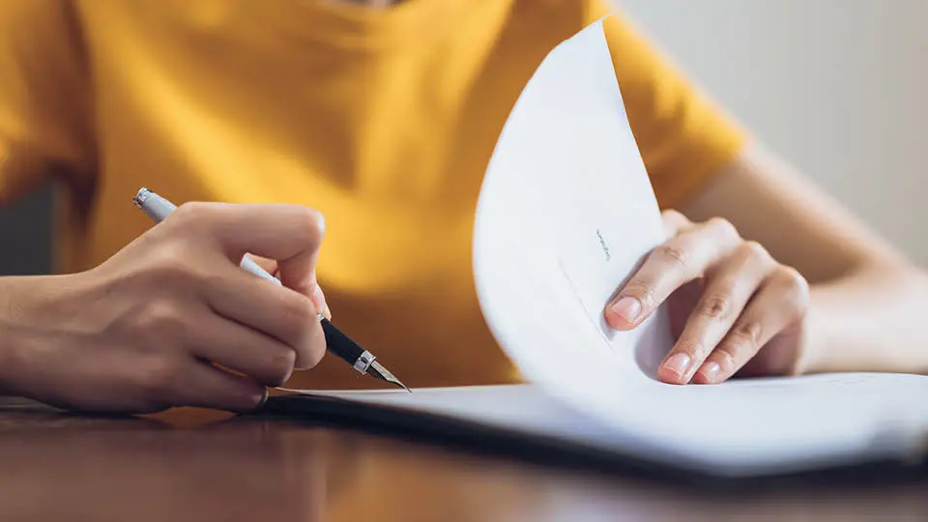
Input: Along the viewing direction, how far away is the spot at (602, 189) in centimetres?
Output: About 42.3 centimeters.
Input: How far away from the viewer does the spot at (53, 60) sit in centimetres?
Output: About 63.9 centimeters.
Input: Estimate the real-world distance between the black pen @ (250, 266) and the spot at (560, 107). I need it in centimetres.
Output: About 12.9 centimeters.
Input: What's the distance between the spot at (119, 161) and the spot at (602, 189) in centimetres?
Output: About 32.4 centimeters.
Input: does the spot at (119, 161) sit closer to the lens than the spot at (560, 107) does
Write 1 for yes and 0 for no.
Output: 0
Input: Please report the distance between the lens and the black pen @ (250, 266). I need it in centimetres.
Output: About 42.6 centimeters.
